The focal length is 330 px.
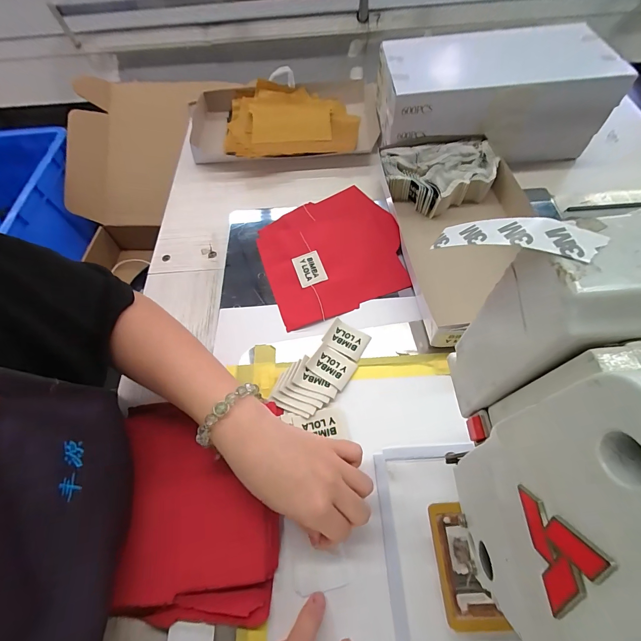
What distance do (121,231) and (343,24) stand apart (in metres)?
0.832

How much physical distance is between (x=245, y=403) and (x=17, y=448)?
0.460 feet

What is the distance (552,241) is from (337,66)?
3.395ft

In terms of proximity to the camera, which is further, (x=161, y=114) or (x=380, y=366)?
(x=161, y=114)

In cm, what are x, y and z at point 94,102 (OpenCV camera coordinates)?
(-49.6, -47.8, 71.6)

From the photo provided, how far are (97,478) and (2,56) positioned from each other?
122.6cm

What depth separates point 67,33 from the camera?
83.6 centimetres

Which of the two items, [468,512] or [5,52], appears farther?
[5,52]

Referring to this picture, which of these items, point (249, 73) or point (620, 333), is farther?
point (249, 73)

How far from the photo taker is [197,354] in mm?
300

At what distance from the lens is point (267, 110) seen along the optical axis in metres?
0.591

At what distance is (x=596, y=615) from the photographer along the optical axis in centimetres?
9.6

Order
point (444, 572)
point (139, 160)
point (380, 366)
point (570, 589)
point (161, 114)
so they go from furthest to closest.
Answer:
1. point (139, 160)
2. point (161, 114)
3. point (380, 366)
4. point (444, 572)
5. point (570, 589)

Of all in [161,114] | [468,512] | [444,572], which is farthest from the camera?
[161,114]

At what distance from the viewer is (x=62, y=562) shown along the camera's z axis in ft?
0.659

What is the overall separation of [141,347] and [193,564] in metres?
0.183

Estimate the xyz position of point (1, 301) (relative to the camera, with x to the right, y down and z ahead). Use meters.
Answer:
(-0.196, -0.011, 0.200)

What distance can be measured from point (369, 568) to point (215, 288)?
0.356m

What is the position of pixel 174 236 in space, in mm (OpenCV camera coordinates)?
(-220, -127, 492)

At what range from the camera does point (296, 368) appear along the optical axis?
351mm

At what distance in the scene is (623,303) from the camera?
0.344 feet

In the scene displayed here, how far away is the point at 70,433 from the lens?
0.228m

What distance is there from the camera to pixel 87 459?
237mm
